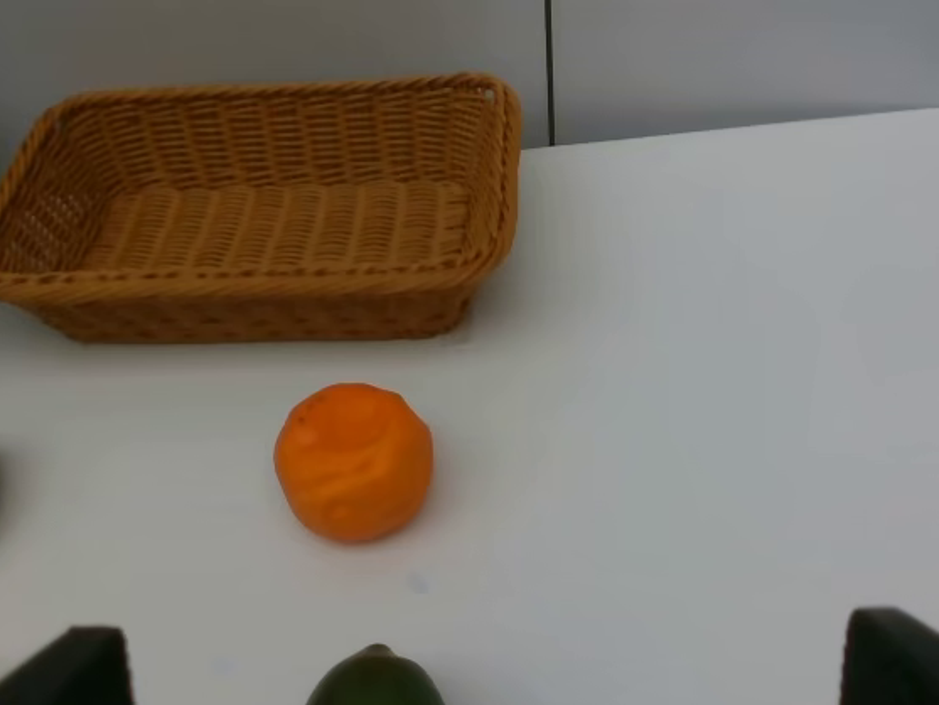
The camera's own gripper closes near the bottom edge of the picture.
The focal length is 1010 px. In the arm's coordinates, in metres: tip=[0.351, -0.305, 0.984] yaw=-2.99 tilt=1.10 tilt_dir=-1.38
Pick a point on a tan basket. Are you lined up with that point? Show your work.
Tan basket: pixel (496, 188)
Spot straight below the gripper: below the picture
Offset right in the picture ≈ 0.004 m
Offset up in the picture ≈ 0.381 m
Picture right, in the arm's axes = (cos(yaw), sin(yaw)) = (cos(-2.99), sin(-2.99)) = (-0.989, -0.151)
Picture up, in the arm's axes = (-sin(yaw), cos(yaw)) = (0.151, -0.989)
Move = offset right × picture right + offset up × picture up = 0.004 × (-0.989, -0.151) + 0.381 × (0.151, -0.989) = (0.054, -0.377) m
Target = tip + move = (0.351, -0.305) + (0.054, -0.377) = (0.405, -0.682) m
Length of the move = √(0.054² + (-0.377)²) = 0.381 m
Lined up (within 0.02 m)? 0.381 ≥ 0.02, so no
